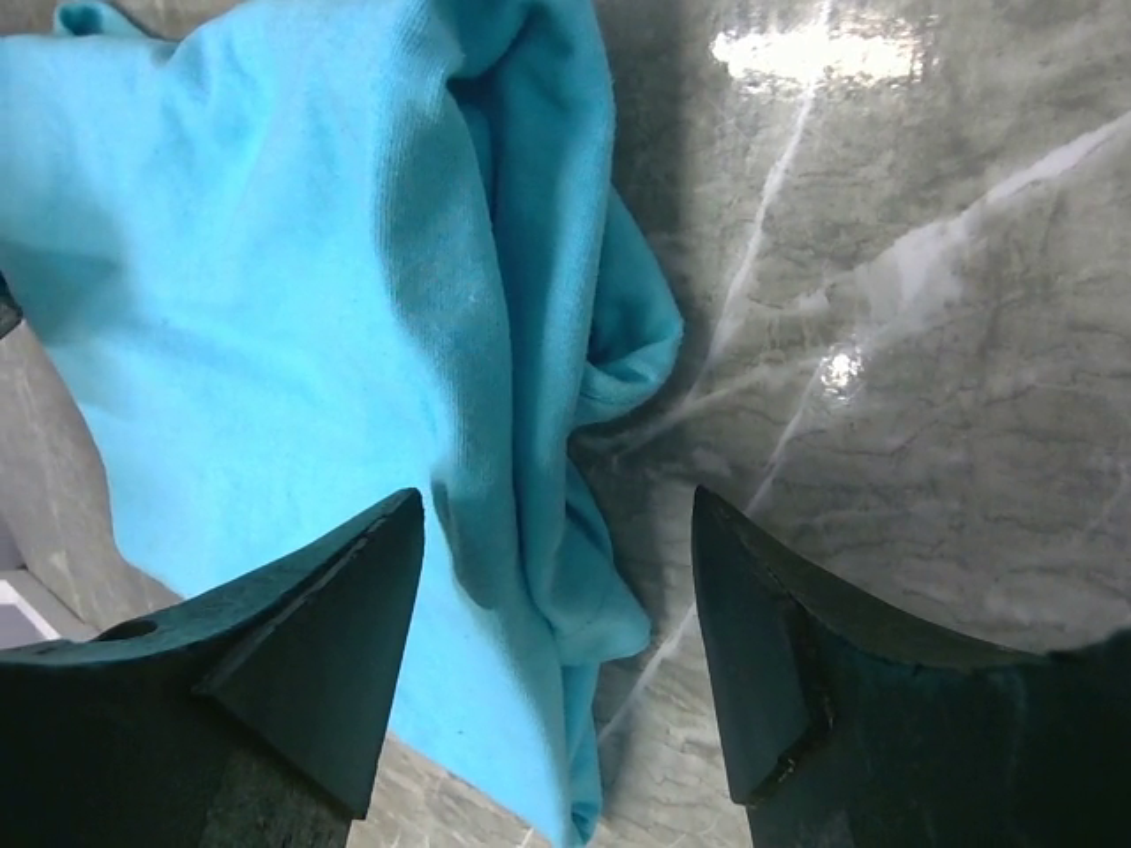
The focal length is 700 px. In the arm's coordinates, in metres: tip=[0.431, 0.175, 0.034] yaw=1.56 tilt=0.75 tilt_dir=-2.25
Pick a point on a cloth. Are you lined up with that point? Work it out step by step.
Cloth: pixel (327, 264)
Going straight down, the gripper lands at: (555, 506)
Gap right in the image ≈ -0.057 m
Gap up in the image ≈ 0.046 m
Image right, in the arm's axes = (cos(yaw), sin(yaw)) = (cos(1.56), sin(1.56)) = (0.011, 1.000)
Image up, in the arm's axes = (-sin(yaw), cos(yaw)) = (-1.000, 0.011)
Move = gap right * image right + gap up * image up = -0.057 * (0.011, 1.000) + 0.046 * (-1.000, 0.011) = (-0.047, -0.056) m
Target = tip + move = (0.431, 0.175) + (-0.047, -0.056) = (0.384, 0.119) m
Length of the move = sqrt((-0.047)^2 + (-0.056)^2) = 0.073 m
Lined up (within 0.02 m)? 0.073 >= 0.02, so no
